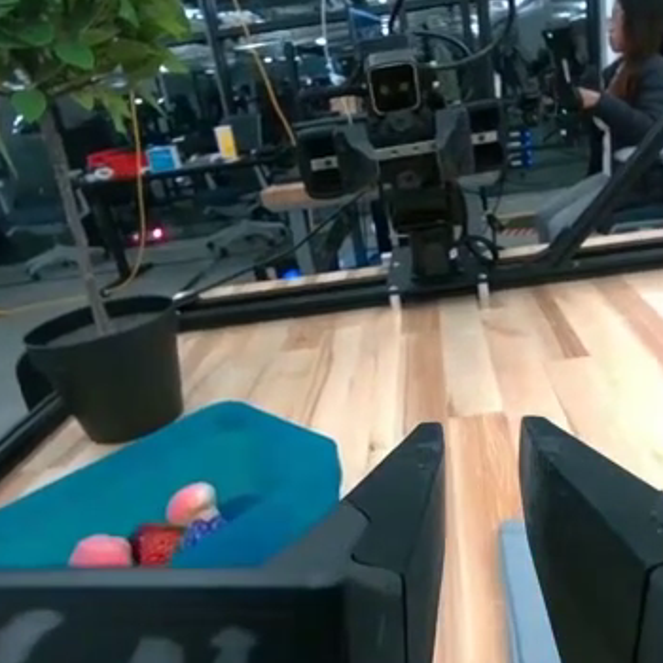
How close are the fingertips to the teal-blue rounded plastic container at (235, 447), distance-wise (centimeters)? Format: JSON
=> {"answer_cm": 34.7}
